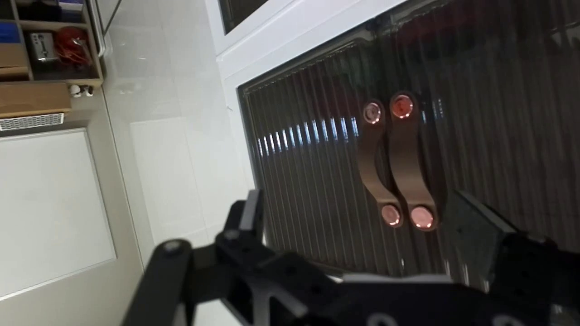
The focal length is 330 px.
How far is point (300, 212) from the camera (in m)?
0.34
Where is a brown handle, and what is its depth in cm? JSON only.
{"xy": [405, 114], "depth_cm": 23.3}
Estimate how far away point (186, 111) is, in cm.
122.4
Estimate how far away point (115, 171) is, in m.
2.18
